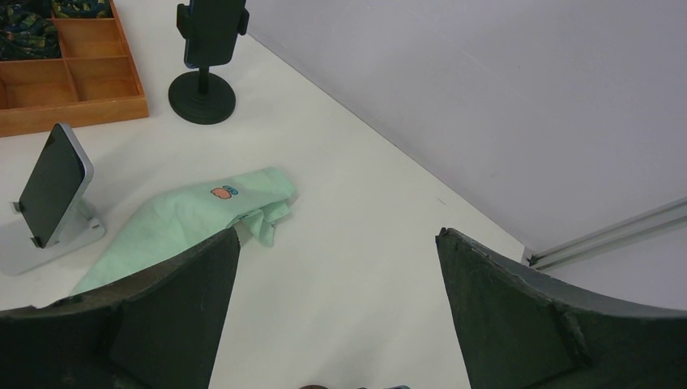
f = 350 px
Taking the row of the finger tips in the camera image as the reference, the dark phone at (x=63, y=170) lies above it.
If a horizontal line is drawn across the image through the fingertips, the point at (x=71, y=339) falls below it.
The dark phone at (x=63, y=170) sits 34.8 cm from the gripper's fingertips.
